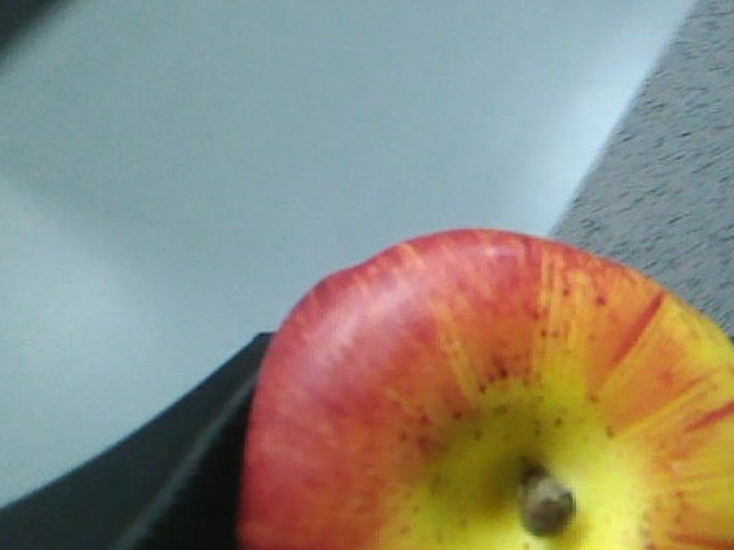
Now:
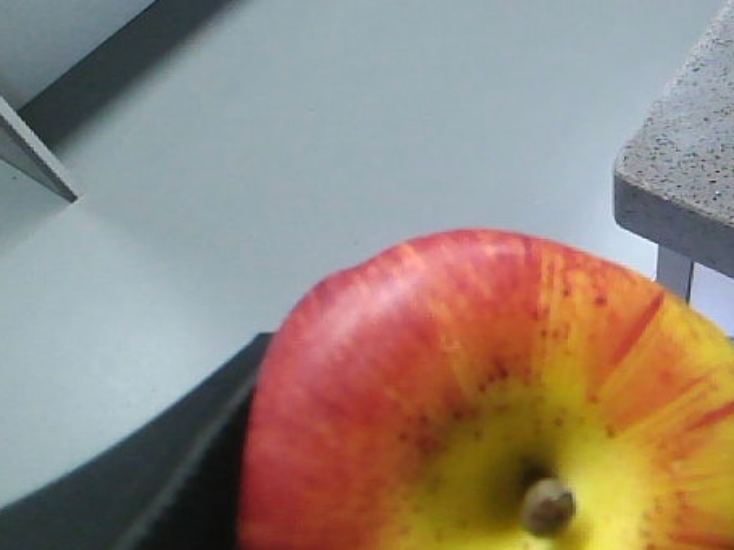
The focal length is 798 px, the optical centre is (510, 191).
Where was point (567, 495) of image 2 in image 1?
moved
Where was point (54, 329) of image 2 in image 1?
out of view
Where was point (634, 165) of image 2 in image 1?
hidden
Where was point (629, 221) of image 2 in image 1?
hidden
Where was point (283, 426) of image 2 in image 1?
moved
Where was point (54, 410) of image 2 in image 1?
out of view
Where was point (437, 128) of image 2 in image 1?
[363, 79]
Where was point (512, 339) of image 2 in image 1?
moved
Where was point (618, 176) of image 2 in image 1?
hidden
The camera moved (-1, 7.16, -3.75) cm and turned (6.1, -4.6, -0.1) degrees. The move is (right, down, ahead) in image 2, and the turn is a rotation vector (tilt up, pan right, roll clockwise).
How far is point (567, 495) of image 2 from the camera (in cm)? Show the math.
Match in image 1: it moved, so can't triangulate
Depth by eye ≈ 9.2 cm
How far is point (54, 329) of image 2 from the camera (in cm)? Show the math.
Match in image 1: out of view, so can't triangulate
Depth by eye ≈ 131.8 cm
